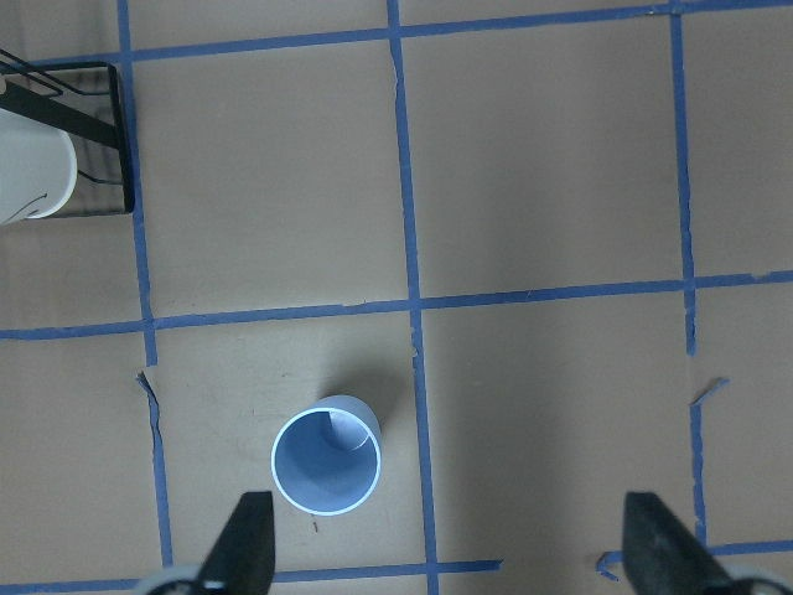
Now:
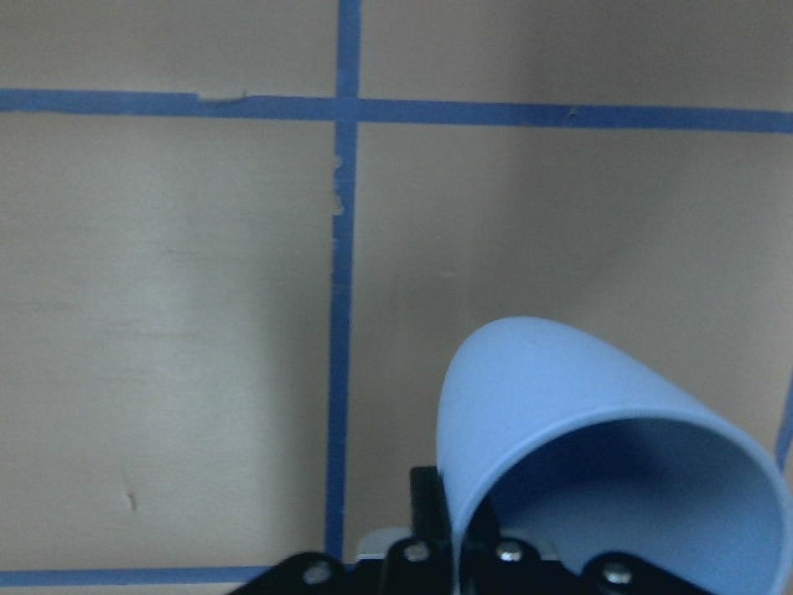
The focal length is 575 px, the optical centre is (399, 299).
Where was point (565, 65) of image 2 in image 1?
[522, 271]
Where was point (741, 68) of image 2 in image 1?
[615, 263]
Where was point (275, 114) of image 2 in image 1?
[380, 310]
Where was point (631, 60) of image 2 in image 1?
[556, 265]
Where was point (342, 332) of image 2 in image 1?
[421, 419]
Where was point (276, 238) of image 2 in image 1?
[383, 371]
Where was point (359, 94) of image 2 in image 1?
[420, 296]
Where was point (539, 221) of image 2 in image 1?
[521, 350]
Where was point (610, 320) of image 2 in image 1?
[569, 401]
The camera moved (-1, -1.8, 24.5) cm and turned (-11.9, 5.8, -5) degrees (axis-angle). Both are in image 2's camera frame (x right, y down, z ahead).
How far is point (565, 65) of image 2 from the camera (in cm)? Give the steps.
In image 1: (522, 271)
Lens distortion: small
With the camera's turn undone = (522, 271) rotated by (11.9, -5.8, 5) degrees = (472, 158)
Disparity in x = 472 - 565 = -93 px
Pixels from centre = 472 - 399 = 73 px
Depth = (focal length * move right - pixels from centre * move ahead) / disparity = (575 * (-1) - 73 * 24.5) / (-93) = (-575 - 1788.5) / (-93) = -2363.5 / (-93) = 25.4 cm
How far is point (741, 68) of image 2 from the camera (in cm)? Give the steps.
In image 1: (615, 263)
Lens distortion: small
With the camera's turn undone = (615, 263) rotated by (11.9, -5.8, 5) degrees = (564, 160)
Disparity in x = 564 - 741 = -177 px
Pixels from centre = 564 - 399 = 165 px
Depth = (focal length * move right - pixels from centre * move ahead) / disparity = (575 * (-1) - 165 * 24.5) / (-177) = (-575 - 4042.5) / (-177) = -4617.5 / (-177) = 26.1 cm
